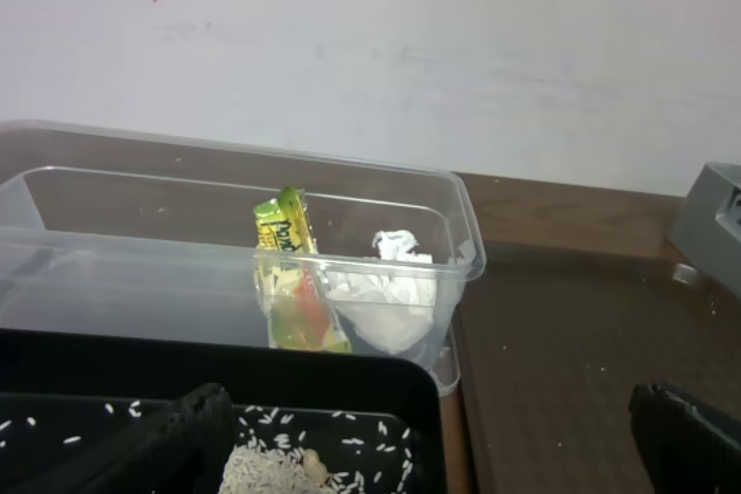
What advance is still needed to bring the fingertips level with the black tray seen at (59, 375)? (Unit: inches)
Still 4.7 inches.
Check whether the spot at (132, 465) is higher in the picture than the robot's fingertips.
No.
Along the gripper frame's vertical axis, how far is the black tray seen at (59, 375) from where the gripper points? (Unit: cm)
It's 10.0 centimeters down in the gripper's frame.
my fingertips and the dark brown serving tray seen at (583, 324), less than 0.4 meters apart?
Yes.
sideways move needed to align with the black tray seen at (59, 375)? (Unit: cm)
Something like 20.6 centimeters left.
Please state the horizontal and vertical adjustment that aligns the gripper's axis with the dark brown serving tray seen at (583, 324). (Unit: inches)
Shift 5.2 inches right and 6.1 inches down.
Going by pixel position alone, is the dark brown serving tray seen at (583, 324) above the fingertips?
Yes.
